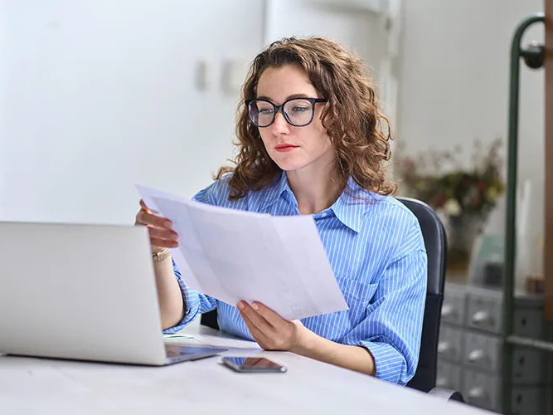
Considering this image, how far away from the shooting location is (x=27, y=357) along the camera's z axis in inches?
40.1

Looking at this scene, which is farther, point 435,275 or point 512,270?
point 512,270

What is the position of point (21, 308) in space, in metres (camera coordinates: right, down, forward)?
(-0.32, 0.13, 1.00)

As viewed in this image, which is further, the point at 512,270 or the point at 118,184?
the point at 118,184

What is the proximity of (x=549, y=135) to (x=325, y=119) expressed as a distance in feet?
3.65

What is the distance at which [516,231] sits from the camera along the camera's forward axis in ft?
9.77

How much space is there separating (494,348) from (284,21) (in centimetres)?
174

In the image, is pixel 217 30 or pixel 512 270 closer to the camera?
pixel 512 270

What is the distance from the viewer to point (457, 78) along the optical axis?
366cm

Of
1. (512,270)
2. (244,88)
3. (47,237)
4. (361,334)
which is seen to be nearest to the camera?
(47,237)

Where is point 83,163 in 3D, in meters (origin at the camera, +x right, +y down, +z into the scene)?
(-0.79, -0.18, 3.21)

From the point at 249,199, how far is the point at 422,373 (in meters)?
0.47

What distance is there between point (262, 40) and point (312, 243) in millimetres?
2693

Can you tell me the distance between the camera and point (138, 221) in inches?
46.3

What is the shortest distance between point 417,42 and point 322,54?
2548 millimetres

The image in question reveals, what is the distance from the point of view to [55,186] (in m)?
3.16

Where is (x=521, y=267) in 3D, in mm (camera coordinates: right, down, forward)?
(907, 222, 2918)

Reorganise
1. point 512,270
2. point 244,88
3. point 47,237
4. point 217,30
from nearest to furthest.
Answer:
point 47,237 < point 244,88 < point 512,270 < point 217,30

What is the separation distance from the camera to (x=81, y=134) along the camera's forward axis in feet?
10.5

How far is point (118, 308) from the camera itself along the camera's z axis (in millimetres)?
955

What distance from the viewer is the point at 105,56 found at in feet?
10.7

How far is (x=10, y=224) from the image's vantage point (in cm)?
97

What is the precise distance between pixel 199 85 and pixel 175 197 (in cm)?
247
